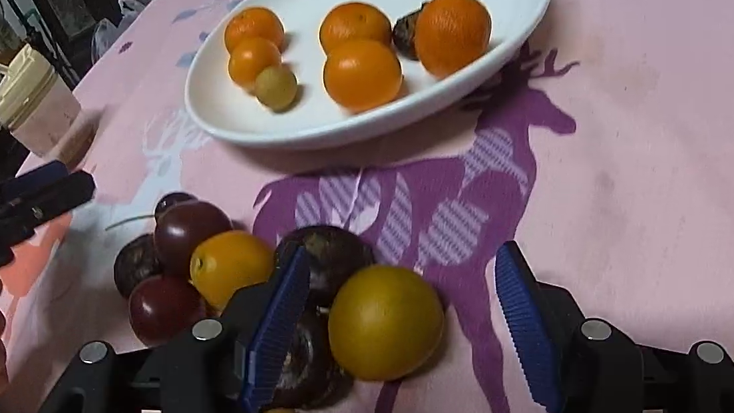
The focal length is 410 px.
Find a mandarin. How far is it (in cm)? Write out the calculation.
Position in the image: (362, 70)
Endpoints: (324, 84), (400, 65)
Span in pixels = √((400 - 324)² + (84 - 65)²) = 78 px
True span ≈ 3.8 cm
Depth = focal length · true span / span in pixels = 410 · 3.8 / 78 = 20.0 cm
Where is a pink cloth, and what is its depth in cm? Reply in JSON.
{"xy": [702, 148], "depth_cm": 14.6}
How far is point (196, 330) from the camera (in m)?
0.072
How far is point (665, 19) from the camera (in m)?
0.203
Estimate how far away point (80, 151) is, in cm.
32.3
